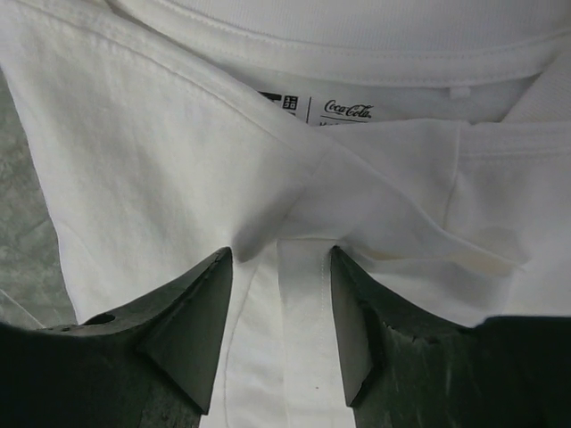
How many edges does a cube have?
Twelve

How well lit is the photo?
It is rather dim, with soft shadows in the folds of the cloth.

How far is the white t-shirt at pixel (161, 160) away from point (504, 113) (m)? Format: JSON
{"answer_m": 0.125}

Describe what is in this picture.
Two dark gripper fingers reach in from the bottom of the view over a crumpled white garment with a Coca-Cola logo printed inside it, lying on a grey surface.

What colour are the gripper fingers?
Black or very dark grey

